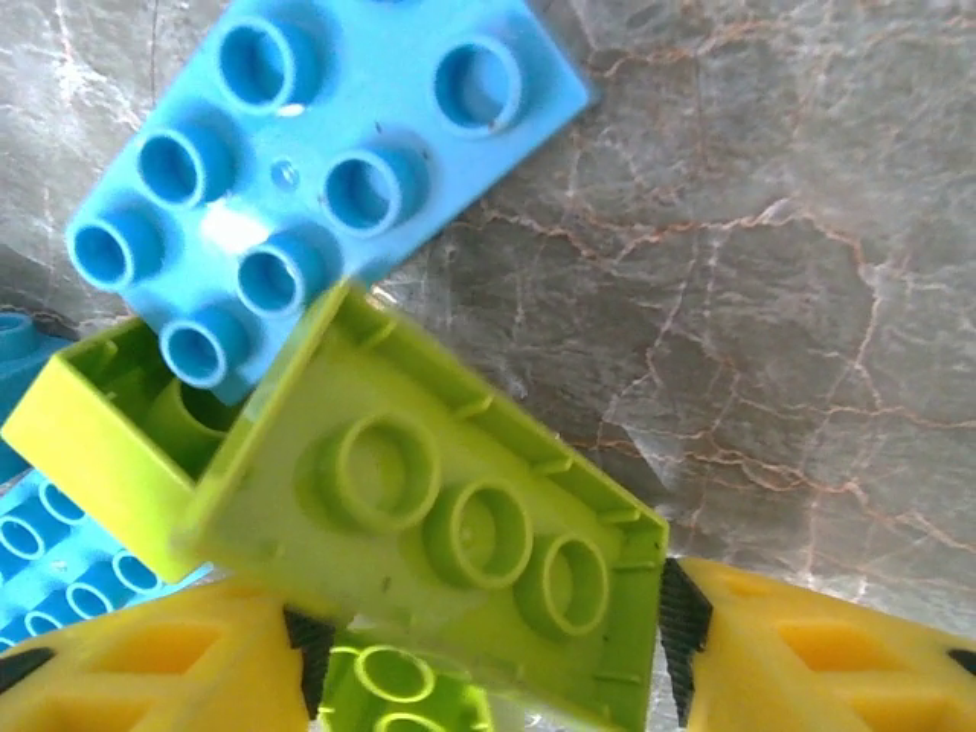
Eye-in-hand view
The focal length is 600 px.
Question: whats the distance gripper tips -> the blue brick at x=25, y=346
I need it in inches. Roughly is fine.
Answer: 4

Question: left or right of the jaws: the light blue lego at x=327, y=133
Answer: left

Question: Before grasping, in my camera's picture, do I need to go up or down to point straight at the light blue lego at x=327, y=133?
Answer: up

